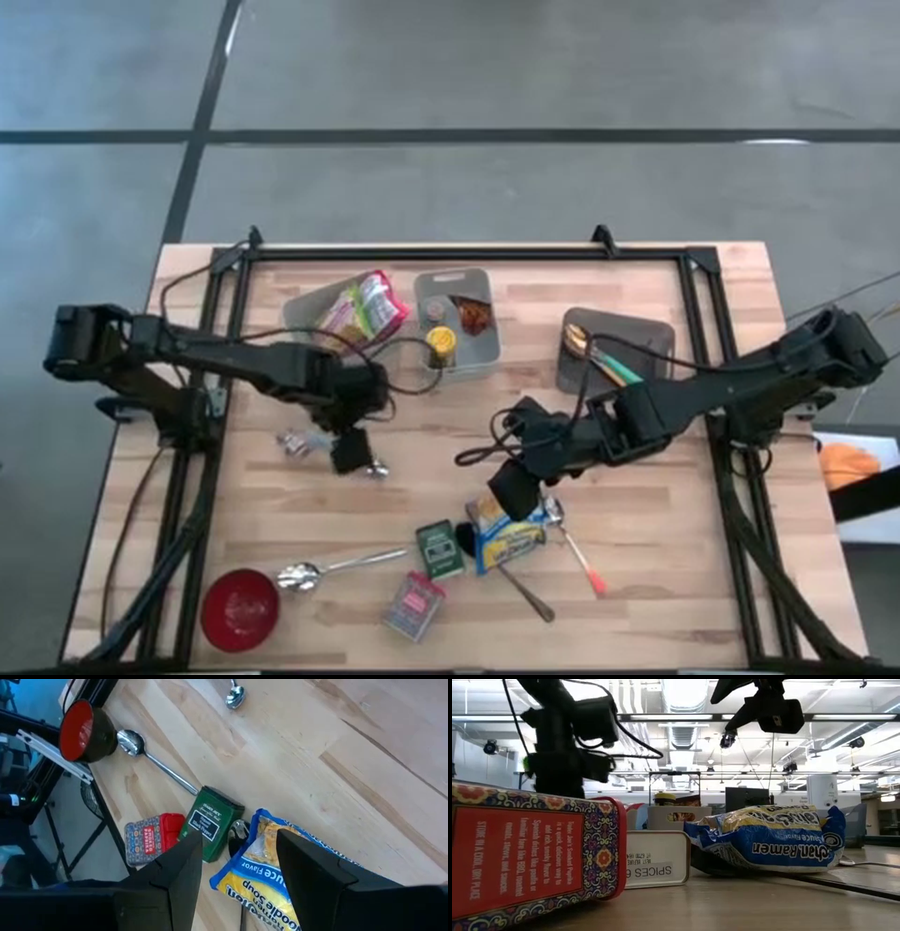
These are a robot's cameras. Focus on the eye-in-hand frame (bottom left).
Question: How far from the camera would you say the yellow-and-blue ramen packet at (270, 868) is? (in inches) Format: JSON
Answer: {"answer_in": 8.6}

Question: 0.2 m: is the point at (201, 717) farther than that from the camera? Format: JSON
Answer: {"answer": true}

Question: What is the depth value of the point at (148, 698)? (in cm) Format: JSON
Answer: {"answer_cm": 40.9}

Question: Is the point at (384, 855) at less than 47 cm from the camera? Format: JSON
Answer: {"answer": true}

